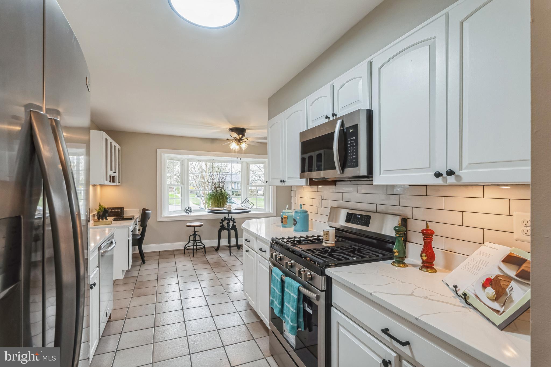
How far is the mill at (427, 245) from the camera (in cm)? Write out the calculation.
Opposite edges: (427, 222), (430, 272)
Actual span ≈ 28.9 cm
Span in pixels = √((430 − 427)² + (272 − 222)²) = 50 px
Focal length ≈ 240 px
Depth = focal length × actual span / span in pixels = 240 × 28.9 / 50 = 138.7 cm
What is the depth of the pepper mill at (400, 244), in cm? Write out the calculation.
Opposite edges: (398, 225), (399, 267)
Actual span ≈ 24.4 cm
Span in pixels = √((399 − 398)² + (267 − 225)²) = 42 px
Depth = focal length × actual span / span in pixels = 240 × 24.4 / 42 = 139.4 cm
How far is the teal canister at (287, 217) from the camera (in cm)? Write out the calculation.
Opposite edges: (287, 205), (287, 227)
Actual span ≈ 25.8 cm
Span in pixels = 227 − 205 = 22 px
Depth = focal length × actual span / span in pixels = 240 × 25.8 / 22 = 281.5 cm
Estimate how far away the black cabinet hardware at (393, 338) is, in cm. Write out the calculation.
Opposite edges: (382, 328), (409, 345)
Actual span ≈ 12.9 cm
Span in pixels = √((409 − 382)² + (345 − 328)²) = 32 px
Depth = focal length × actual span / span in pixels = 240 × 12.9 / 32 = 96.8 cm
